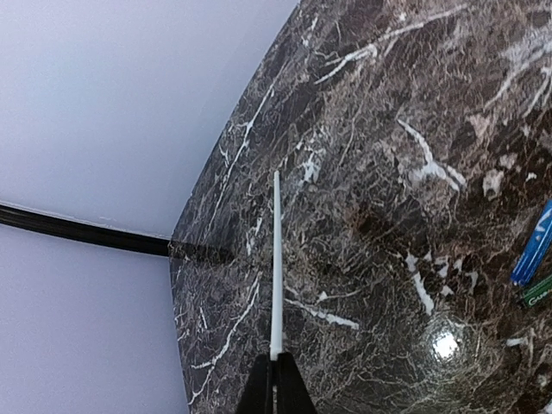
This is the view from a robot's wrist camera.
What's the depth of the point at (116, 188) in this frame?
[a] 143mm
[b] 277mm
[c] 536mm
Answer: c
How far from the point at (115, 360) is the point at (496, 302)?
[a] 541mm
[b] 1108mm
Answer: a
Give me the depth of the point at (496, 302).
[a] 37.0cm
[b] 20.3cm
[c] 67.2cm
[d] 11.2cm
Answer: d
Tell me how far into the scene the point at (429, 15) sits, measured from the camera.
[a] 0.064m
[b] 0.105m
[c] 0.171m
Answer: c
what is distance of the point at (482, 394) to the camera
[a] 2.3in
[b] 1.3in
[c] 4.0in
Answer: c
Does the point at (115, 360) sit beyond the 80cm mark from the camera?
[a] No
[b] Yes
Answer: a
